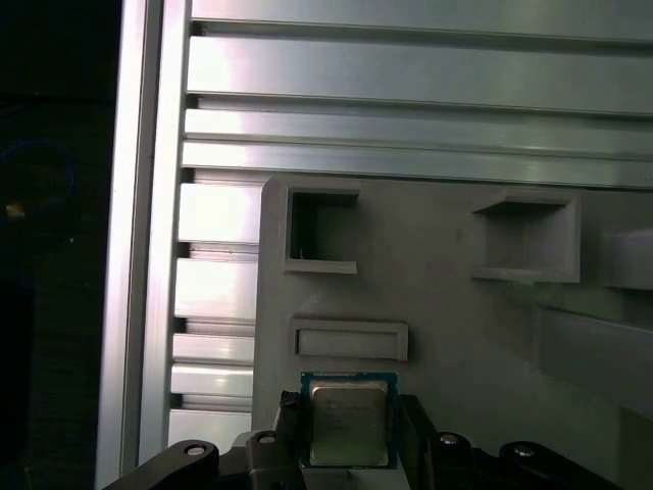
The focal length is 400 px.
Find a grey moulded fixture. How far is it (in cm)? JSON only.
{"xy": [526, 230], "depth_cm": 20.0}
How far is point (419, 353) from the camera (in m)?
0.20
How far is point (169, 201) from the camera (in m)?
0.21
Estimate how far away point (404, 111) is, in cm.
21.8
